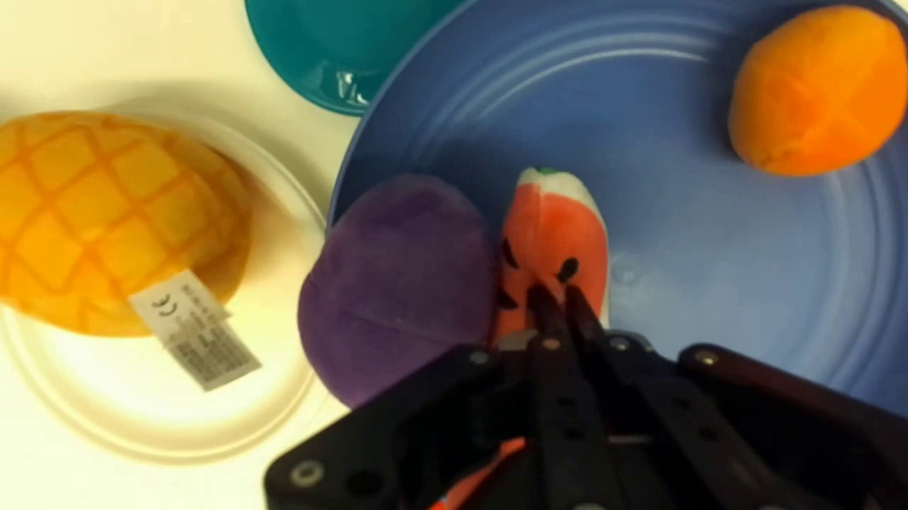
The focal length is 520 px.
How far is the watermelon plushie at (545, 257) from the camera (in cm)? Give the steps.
Actual span ≈ 3.5 cm
Endpoints: (501, 257), (608, 257)
Span in pixels = 608 - 501 = 107 px
Distance from the camera = focal length * actual span / span in pixels = 520 * 3.5 / 107 = 17.0 cm
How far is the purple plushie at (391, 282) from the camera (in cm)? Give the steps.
Actual span ≈ 6.7 cm
Endpoints: (299, 330), (488, 234)
Span in pixels = sqrt((488 - 299)^2 + (330 - 234)^2) = 212 px
Distance from the camera = focal length * actual span / span in pixels = 520 * 6.7 / 212 = 16.4 cm
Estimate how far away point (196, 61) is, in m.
0.235
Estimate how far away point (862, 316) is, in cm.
23.1
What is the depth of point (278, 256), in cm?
24.7
